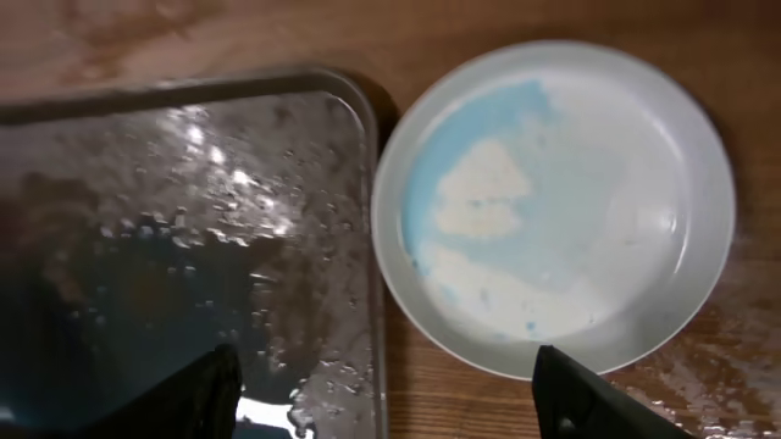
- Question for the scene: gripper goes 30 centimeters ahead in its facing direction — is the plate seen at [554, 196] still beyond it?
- no
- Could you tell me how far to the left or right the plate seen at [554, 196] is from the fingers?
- I'd say 9.9 centimeters right.
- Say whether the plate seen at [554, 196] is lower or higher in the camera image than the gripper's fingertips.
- The plate seen at [554, 196] is higher in the camera image.
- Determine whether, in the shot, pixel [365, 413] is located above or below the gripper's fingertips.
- In the shot, pixel [365, 413] is below the gripper's fingertips.
